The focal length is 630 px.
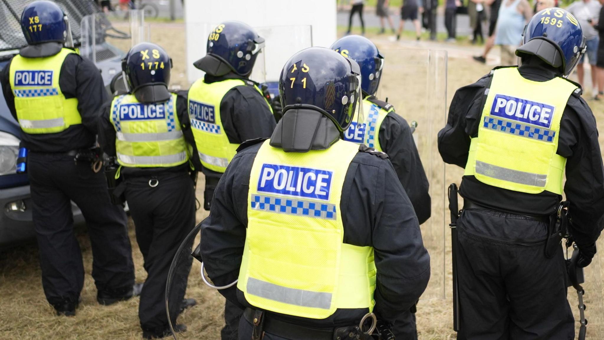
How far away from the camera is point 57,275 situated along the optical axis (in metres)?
4.81

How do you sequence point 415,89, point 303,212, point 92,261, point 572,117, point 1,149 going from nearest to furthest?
point 303,212, point 572,117, point 1,149, point 92,261, point 415,89

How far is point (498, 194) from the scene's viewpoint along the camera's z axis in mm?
3299

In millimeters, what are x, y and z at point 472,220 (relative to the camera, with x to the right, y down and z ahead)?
(924, 270, 3383)

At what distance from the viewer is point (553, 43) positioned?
3.19 m

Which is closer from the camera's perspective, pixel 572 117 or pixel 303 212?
pixel 303 212

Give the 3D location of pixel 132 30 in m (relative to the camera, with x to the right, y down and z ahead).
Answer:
(-1.85, -1.52, 6.85)

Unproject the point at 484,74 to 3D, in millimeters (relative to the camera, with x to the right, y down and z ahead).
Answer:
(3804, -1996, 13055)

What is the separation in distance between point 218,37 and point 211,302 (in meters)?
2.10

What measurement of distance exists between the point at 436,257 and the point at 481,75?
8.23 m

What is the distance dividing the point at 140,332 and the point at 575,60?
3.41m

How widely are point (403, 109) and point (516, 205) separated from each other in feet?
14.7

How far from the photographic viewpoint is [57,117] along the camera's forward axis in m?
4.67

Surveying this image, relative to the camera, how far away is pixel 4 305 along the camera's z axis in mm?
4988

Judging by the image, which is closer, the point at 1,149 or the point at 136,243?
the point at 1,149

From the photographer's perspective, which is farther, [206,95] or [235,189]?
[206,95]

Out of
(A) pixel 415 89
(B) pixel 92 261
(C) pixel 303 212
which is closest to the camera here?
(C) pixel 303 212

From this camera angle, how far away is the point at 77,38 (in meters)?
6.29

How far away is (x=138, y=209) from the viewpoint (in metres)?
4.38

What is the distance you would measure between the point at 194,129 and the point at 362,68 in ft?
3.98

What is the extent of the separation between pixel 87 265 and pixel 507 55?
808 centimetres

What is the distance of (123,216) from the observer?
16.9 feet

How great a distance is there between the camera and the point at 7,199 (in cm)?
481
